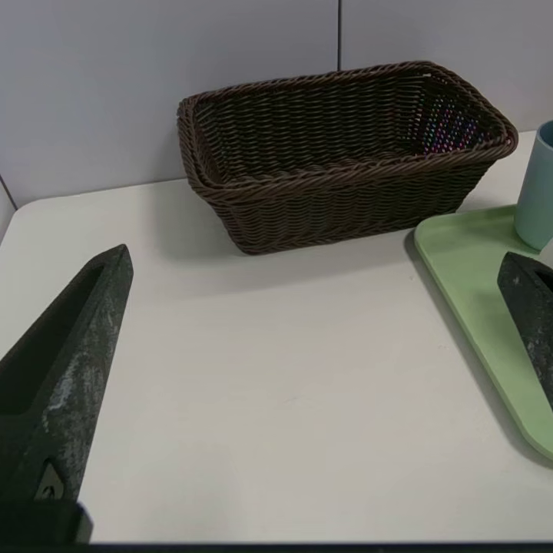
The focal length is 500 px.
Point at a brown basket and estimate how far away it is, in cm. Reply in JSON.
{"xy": [339, 154], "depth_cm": 59.0}
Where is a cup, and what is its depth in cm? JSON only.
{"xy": [548, 210], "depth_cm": 42.8}
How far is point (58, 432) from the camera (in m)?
0.078
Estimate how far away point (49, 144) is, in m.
0.555
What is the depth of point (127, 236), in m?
0.531
